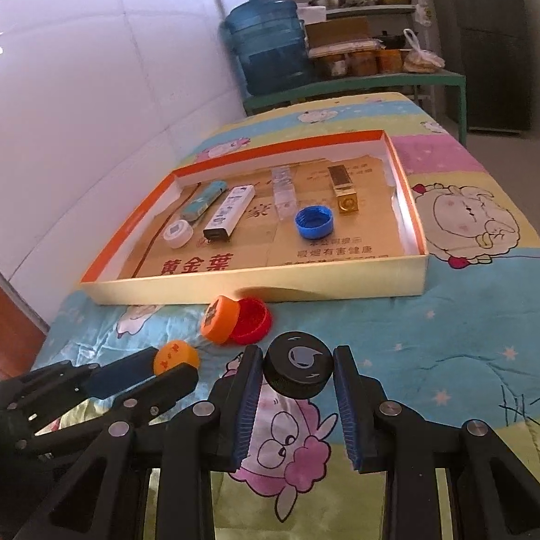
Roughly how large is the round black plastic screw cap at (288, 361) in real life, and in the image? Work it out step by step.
Real size ≈ 2.9 cm
Endpoints: (266, 351), (329, 379)
Apparent size = √((329 − 266)² + (379 − 351)²) = 69 px
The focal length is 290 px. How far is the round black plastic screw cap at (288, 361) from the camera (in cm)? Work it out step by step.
Distance = focal length × real size / apparent size = 290 × 2.9 / 69 = 12.2 cm
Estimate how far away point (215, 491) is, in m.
0.113
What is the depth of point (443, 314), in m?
0.156
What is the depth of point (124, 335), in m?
0.203
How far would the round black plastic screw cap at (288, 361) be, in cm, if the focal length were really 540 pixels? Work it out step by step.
Distance = focal length × real size / apparent size = 540 × 2.9 / 69 = 22.7 cm
